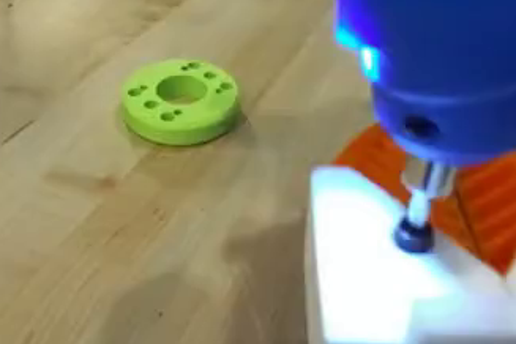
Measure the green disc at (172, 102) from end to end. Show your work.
Physical span ≈ 8.3 cm
Edges: (122, 102), (237, 102)
Span in the image = 237 - 122 = 115 px
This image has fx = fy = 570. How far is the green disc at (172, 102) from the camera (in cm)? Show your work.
Depth = focal length × physical span / span in the image = 570 × 8.3 / 115 = 41.1 cm
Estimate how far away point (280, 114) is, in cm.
45.1
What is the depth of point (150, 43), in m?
0.52
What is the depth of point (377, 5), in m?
0.11
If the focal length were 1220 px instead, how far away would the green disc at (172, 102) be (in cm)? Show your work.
Depth = focal length × physical span / span in the image = 1220 × 8.3 / 115 = 88.1 cm
